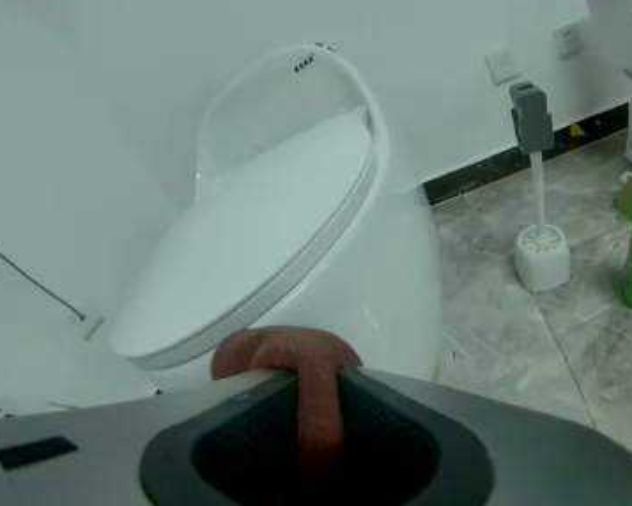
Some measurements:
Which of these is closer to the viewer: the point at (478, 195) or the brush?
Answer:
From the camera's viewpoint, the closer of the point at (478, 195) and the brush is the brush.
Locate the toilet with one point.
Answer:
(292, 211)
